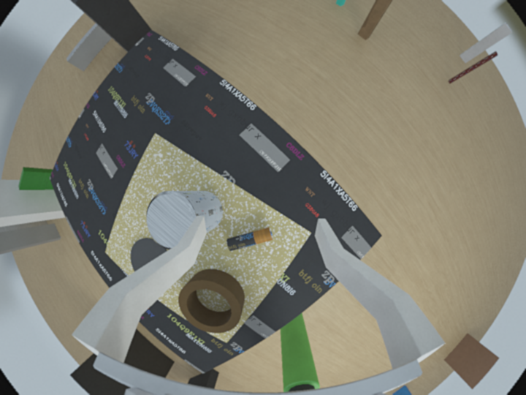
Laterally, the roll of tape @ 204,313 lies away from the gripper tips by 11 centimetres to the left.
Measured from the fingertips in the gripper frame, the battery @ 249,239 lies 2 centimetres to the left, 12 centimetres down and 14 centimetres forward.
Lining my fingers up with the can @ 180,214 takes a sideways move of 9 centimetres to the left.
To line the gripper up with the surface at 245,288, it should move 3 centimetres to the left and 22 centimetres down.
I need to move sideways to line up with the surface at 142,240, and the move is 23 centimetres to the left.
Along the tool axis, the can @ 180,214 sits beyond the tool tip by 7 centimetres.
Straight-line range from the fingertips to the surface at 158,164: 29 centimetres.
